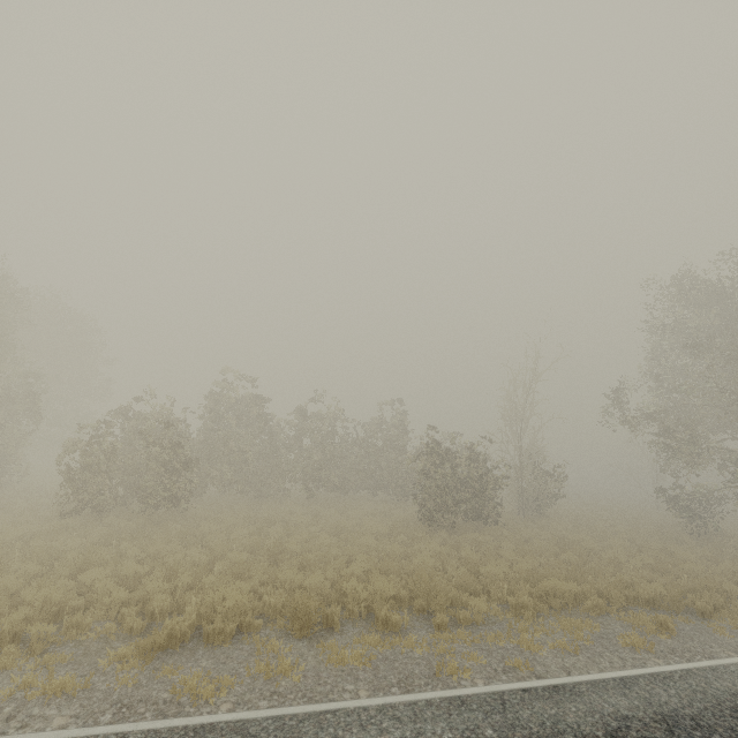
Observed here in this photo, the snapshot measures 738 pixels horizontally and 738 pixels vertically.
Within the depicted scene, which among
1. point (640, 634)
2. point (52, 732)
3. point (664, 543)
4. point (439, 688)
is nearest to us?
point (52, 732)

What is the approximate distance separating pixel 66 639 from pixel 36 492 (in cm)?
1944

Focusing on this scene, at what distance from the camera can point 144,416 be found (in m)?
17.4

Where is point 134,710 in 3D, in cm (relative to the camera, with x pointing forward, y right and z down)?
(495, -315, 459)

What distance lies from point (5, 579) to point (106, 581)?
194 centimetres

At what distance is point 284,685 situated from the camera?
18.7 ft

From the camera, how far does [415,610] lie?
852 cm

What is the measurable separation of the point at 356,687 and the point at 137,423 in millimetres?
16844

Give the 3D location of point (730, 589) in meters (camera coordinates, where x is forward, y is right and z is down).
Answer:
(11.40, 11.17, 6.82)

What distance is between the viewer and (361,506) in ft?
71.7

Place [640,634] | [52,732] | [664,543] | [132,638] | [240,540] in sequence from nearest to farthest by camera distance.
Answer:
1. [52,732]
2. [132,638]
3. [640,634]
4. [240,540]
5. [664,543]

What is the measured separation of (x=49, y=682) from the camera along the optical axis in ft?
17.5

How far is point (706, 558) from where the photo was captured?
50.4ft

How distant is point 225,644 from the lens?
6730 millimetres

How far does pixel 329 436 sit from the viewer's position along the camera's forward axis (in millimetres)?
24016

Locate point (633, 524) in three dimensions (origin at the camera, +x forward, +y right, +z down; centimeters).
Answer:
(2214, 1588, 931)

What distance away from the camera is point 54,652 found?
6156 millimetres

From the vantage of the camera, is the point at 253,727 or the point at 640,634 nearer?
the point at 253,727

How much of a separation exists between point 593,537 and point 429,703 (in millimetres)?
15632

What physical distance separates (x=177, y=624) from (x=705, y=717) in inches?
331

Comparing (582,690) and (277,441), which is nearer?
(582,690)

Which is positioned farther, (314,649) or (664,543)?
(664,543)
